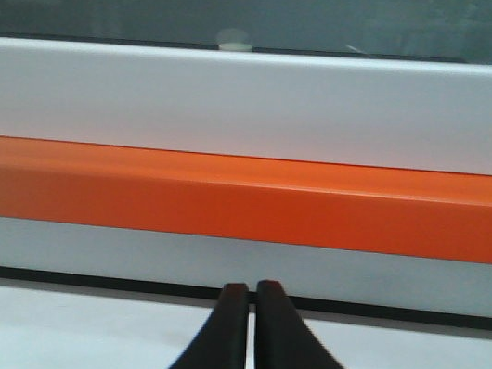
Measured along the approach axis, the fingertips are short of the orange bar by 4.6 centimetres.
From the hand's current position, the orange bar is to the right.
The gripper's vertical error to the orange bar, expressed in its own frame, is 0.9 centimetres up.
